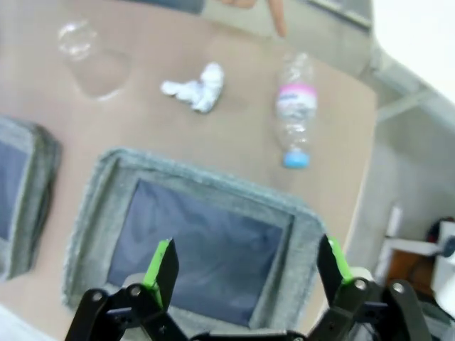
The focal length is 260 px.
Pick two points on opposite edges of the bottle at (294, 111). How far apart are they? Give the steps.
Actual span ≈ 5.8 cm
Opposite edges: (275, 111), (316, 111)
Span in the image = 316 − 275 = 41 px
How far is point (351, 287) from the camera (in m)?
0.092
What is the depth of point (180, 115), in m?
0.358
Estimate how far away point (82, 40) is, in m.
0.349
